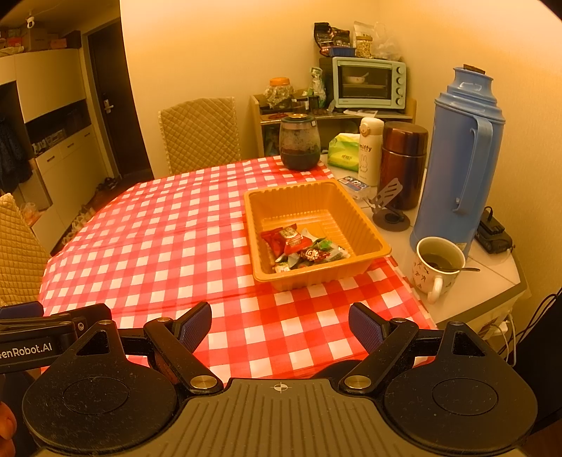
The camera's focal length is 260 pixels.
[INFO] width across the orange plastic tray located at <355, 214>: 0.217 m.
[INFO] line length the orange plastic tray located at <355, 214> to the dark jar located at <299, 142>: 0.355 m.
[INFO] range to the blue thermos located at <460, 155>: 0.307 m.
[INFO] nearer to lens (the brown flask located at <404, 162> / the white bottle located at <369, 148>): The brown flask.
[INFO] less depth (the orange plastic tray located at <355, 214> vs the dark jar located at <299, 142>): The orange plastic tray.
